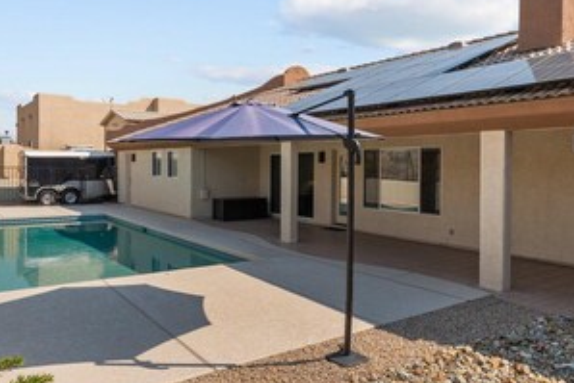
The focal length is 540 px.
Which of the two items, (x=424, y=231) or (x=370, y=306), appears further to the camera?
(x=424, y=231)

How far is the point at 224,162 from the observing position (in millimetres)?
19537

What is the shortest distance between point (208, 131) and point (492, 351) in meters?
4.07

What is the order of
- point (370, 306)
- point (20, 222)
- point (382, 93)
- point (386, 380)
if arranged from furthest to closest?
1. point (20, 222)
2. point (382, 93)
3. point (370, 306)
4. point (386, 380)

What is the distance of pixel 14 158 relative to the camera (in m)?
33.5

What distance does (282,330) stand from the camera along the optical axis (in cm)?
680

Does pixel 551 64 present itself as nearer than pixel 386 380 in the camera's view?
No

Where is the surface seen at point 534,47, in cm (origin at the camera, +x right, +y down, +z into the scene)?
(571, -333, 1213)

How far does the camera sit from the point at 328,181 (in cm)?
1645

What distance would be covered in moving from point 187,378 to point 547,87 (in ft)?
20.1

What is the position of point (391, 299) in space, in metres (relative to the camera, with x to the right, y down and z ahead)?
(1.60, 1.62, 8.23)

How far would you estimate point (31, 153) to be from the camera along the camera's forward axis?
25.2 meters

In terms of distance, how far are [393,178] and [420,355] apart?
874 centimetres

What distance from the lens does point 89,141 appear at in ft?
161

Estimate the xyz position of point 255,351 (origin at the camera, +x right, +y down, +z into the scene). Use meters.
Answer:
(-0.34, 1.75, 6.07)

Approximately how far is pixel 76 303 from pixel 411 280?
540 cm

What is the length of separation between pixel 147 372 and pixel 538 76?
683cm

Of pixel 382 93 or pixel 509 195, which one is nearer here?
pixel 509 195

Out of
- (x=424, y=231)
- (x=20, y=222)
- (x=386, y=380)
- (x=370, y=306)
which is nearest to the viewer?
(x=386, y=380)

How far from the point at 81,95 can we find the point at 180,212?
3282 centimetres

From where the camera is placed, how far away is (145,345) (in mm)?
6227

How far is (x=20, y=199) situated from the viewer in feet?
86.0

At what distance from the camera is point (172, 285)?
354 inches
